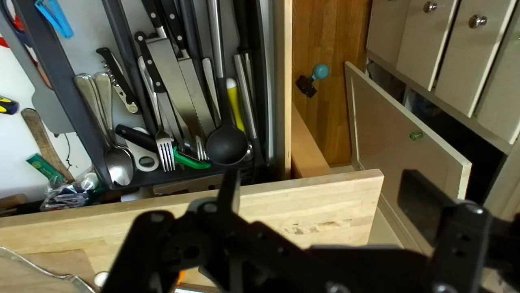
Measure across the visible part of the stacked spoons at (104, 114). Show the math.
True size ≈ 21.7 cm
Edge pixels: (90, 75), (130, 182)
Apparent size = sqrt((130 - 90)^2 + (182 - 75)^2) = 114 px
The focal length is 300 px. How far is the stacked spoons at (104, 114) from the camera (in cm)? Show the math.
Distance = focal length * true size / apparent size = 300 * 21.7 / 114 = 57.1 cm
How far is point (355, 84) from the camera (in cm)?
127.5
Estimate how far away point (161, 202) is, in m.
0.47
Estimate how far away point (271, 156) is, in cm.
61.8
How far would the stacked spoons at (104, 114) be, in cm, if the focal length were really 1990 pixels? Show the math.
Distance = focal length * true size / apparent size = 1990 * 21.7 / 114 = 378.8 cm
